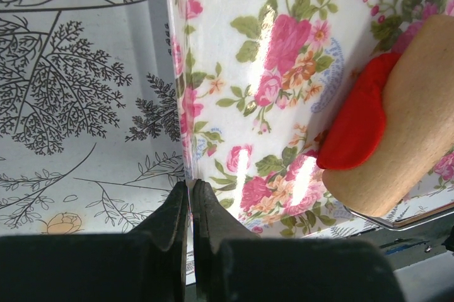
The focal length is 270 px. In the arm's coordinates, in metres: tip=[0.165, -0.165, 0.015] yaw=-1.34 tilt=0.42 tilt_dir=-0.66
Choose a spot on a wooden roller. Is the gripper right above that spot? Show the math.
Wooden roller: pixel (419, 107)
Spot straight below the gripper: (190, 180)
Gap right in the picture ≈ 0.093 m
Gap up in the picture ≈ 0.051 m
Picture right, in the arm's axes = (cos(yaw), sin(yaw)) = (cos(-1.34), sin(-1.34)) = (0.229, -0.973)
Picture up, in the arm's axes = (-sin(yaw), cos(yaw)) = (0.973, 0.229)
Move = gap right × picture right + gap up × picture up = 0.093 × (0.229, -0.973) + 0.051 × (0.973, 0.229) = (0.071, -0.079) m
Target = tip + move = (0.165, -0.165) + (0.071, -0.079) = (0.236, -0.244) m
Distance to move = √(0.071² + (-0.079)²) = 0.106 m
Lined up (within 0.02 m)? 0.106 ≥ 0.02, so no
